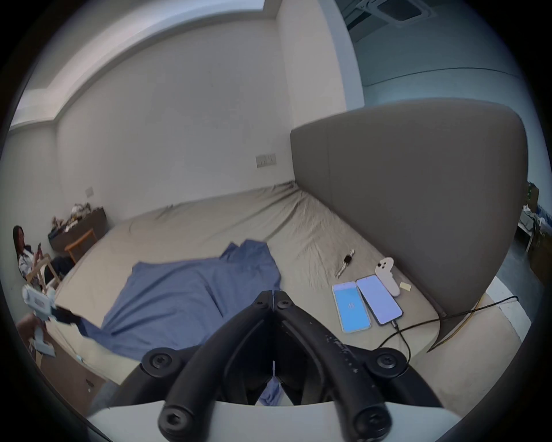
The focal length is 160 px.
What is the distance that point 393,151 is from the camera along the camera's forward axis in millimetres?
347

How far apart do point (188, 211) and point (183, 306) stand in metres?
0.93

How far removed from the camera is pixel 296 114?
115.9 centimetres

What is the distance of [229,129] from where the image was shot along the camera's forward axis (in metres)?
1.22

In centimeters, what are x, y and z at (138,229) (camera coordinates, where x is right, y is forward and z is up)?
(-109.8, 99.6, -6.5)

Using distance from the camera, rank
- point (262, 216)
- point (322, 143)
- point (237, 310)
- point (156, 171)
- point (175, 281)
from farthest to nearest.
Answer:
point (156, 171) > point (262, 216) > point (322, 143) > point (175, 281) > point (237, 310)

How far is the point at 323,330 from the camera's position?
61 mm

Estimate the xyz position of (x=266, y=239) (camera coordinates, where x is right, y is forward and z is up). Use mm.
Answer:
(-39, 691, -78)

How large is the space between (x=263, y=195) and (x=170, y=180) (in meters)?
0.91

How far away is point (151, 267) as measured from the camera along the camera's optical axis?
57.0 centimetres

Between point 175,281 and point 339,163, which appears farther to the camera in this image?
point 339,163

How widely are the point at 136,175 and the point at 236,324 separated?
182.5 cm

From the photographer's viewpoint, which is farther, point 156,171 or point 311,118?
point 156,171

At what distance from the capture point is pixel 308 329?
6.3 cm

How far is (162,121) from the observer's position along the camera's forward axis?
1.04m

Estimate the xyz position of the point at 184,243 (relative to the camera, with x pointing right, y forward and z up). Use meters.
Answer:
(-0.458, 0.732, -0.113)

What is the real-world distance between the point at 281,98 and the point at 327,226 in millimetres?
1210

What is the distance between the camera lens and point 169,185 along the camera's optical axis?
1310 mm

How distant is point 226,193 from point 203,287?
1121mm

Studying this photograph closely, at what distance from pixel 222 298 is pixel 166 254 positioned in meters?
0.44

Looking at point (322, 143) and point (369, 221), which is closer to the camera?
point (369, 221)

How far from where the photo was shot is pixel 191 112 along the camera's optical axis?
1086mm

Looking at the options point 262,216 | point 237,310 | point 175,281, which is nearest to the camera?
point 237,310
